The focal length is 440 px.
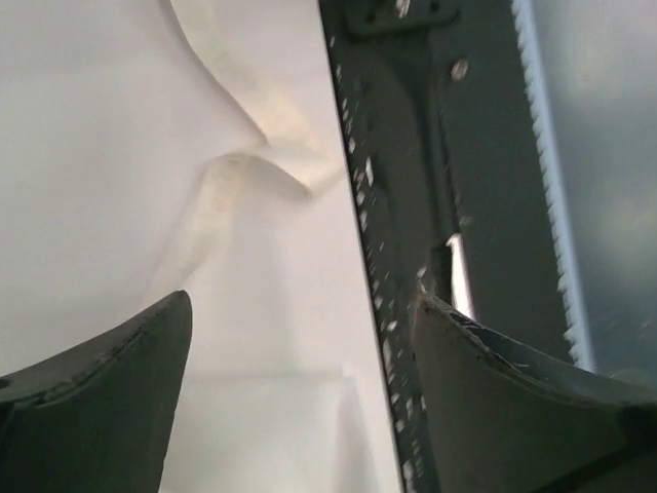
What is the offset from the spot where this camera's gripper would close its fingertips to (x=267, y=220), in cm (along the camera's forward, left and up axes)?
(13.0, 2.9, 3.5)

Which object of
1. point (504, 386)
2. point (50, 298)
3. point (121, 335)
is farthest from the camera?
point (50, 298)

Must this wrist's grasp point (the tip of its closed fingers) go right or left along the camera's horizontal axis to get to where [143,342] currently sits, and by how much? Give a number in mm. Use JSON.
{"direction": "left", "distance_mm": 32}

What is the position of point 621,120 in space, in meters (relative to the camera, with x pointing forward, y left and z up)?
(0.288, -0.185, 0.080)

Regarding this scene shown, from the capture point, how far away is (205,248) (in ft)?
0.91

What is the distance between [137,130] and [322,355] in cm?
18.6

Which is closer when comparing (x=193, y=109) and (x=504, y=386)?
(x=504, y=386)

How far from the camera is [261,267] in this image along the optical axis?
0.28 meters

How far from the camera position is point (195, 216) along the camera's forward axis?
276 mm

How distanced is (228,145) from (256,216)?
0.159 feet

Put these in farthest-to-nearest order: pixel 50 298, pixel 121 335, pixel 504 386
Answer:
pixel 50 298, pixel 121 335, pixel 504 386

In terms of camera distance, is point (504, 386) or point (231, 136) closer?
point (504, 386)

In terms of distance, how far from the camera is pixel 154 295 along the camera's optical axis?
0.898 feet

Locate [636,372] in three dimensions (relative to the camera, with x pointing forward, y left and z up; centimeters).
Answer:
(28.8, -19.5, -8.0)

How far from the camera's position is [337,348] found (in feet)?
0.92

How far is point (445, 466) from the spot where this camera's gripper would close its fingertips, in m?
0.07

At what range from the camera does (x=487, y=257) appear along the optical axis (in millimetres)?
283

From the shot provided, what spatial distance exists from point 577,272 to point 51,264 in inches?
13.17

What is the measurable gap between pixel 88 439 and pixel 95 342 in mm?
27

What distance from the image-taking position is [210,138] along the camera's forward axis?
0.28 meters

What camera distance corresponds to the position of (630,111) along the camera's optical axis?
0.946 feet

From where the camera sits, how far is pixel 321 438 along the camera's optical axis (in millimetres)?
280

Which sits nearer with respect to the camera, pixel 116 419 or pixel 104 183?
pixel 116 419

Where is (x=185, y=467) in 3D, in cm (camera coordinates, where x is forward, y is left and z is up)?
(27.4, 9.2, -14.1)

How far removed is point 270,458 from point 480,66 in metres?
0.28

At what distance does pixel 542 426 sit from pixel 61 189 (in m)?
0.29

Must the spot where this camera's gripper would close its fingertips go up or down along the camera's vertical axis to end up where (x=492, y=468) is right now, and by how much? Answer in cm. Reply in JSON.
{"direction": "down", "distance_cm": 2.3}
